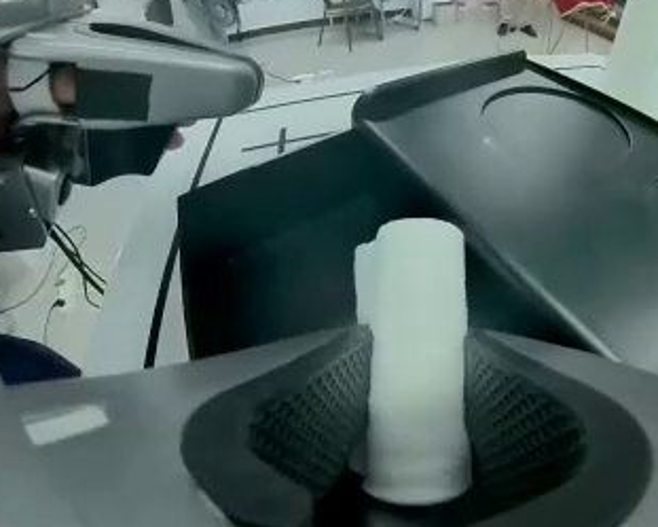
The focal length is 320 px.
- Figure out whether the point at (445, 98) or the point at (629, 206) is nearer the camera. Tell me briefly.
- Looks like the point at (629, 206).
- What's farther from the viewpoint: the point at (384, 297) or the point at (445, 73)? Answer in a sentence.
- The point at (445, 73) is farther.
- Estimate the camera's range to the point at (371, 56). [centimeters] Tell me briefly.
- Close to 226.1 centimeters.
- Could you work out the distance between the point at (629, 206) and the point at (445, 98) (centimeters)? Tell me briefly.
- roughly 11.4 centimeters
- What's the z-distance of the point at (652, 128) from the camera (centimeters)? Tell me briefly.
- Close to 10.3 centimeters.
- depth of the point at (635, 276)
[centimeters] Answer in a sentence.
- The depth is 7.6 centimeters.
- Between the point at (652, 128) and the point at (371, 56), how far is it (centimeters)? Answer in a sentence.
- I get 270.6 centimeters.
